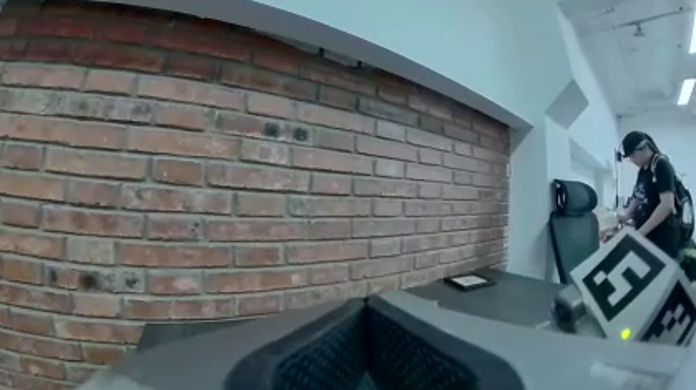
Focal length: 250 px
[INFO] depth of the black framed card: 759 mm
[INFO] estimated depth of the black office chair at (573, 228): 814 mm
